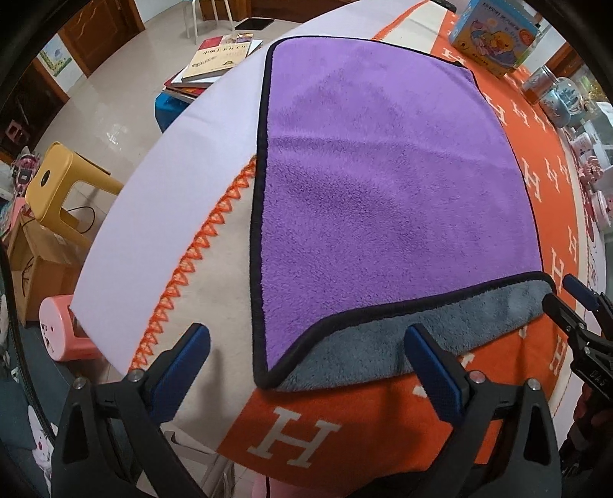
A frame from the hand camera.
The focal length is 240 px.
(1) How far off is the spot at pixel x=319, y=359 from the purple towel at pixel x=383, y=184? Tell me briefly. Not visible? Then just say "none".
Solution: Around 12 cm.
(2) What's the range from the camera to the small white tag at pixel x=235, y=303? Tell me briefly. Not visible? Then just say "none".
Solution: none
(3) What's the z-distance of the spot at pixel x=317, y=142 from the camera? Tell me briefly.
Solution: It's roughly 15 cm from the lens.
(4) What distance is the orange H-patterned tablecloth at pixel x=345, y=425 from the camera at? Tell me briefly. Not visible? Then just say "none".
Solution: I'd estimate 13 cm.
